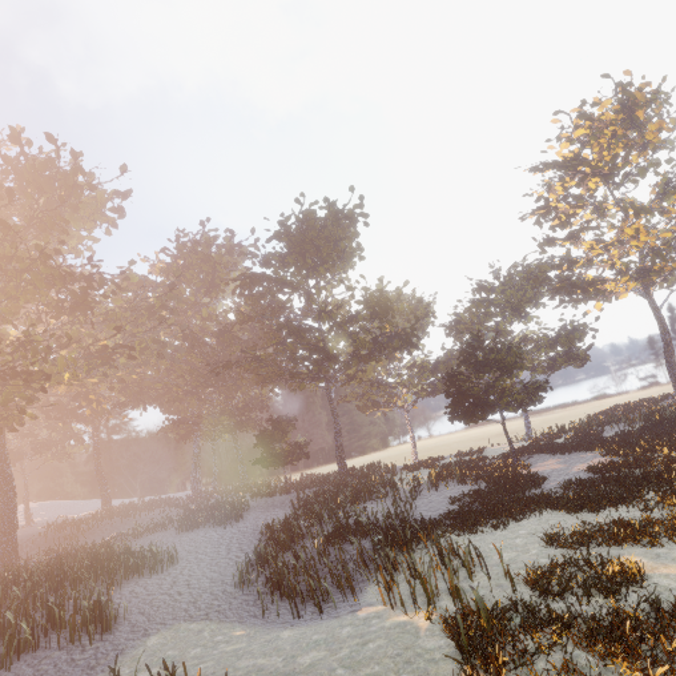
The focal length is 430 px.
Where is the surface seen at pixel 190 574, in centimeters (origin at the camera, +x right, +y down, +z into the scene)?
(-754, 1210, 2055)

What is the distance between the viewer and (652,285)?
164 ft

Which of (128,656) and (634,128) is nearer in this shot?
(128,656)

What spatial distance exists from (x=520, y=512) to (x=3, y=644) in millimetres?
19495

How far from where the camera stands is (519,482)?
72.0 ft

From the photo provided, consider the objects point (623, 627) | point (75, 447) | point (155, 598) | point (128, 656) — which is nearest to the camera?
point (623, 627)

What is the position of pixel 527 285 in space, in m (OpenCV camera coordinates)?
(19.98, -5.38, 46.90)

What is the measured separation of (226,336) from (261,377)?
7.63 m

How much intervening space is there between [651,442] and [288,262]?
2955 centimetres

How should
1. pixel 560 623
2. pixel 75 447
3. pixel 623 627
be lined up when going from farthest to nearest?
pixel 75 447 → pixel 560 623 → pixel 623 627

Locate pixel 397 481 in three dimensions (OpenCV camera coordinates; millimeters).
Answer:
(4740, 11748, 34200)

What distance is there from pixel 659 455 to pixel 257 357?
28.8 metres

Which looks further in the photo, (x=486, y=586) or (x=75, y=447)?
(x=75, y=447)

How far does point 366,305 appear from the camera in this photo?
3691 cm

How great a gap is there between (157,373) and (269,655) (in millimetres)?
42508

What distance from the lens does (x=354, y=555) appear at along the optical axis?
59.3 ft

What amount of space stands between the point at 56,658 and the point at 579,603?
15.5 meters

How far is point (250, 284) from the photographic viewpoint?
41.5 meters

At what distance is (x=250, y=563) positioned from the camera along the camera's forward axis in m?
19.9

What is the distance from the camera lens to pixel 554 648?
8279 mm

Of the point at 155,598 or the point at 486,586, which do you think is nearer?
the point at 486,586

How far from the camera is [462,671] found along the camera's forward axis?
7737mm

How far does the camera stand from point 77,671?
11654 millimetres
